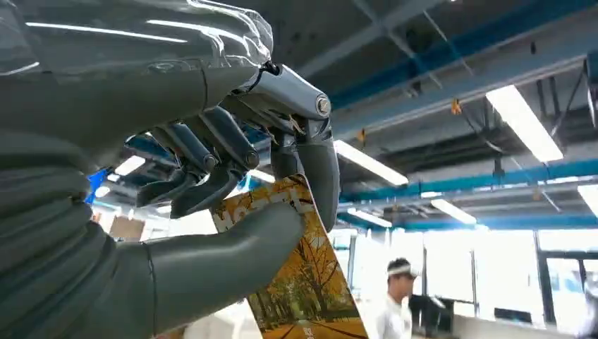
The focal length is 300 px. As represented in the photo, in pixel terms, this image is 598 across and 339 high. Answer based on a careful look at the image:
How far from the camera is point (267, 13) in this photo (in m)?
2.354
